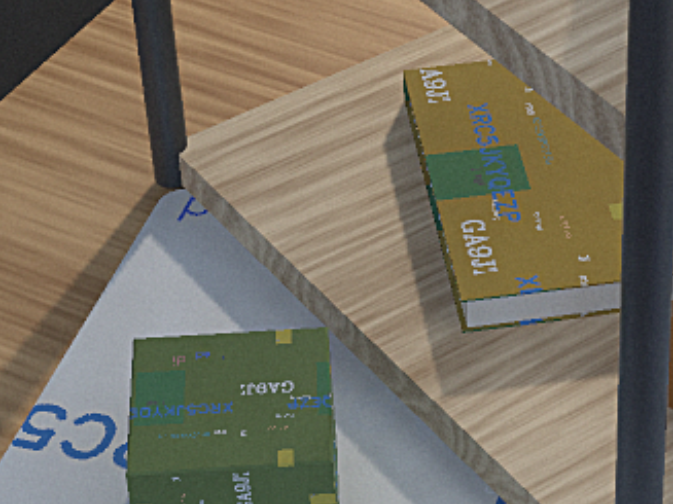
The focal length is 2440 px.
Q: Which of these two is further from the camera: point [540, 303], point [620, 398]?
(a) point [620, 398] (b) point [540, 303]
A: (b) point [540, 303]
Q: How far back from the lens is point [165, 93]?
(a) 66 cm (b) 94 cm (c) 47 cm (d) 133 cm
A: (b) 94 cm
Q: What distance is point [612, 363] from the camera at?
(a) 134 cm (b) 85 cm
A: (b) 85 cm
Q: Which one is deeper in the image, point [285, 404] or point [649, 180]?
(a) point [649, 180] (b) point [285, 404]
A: (b) point [285, 404]
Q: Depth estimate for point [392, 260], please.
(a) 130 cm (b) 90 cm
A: (b) 90 cm
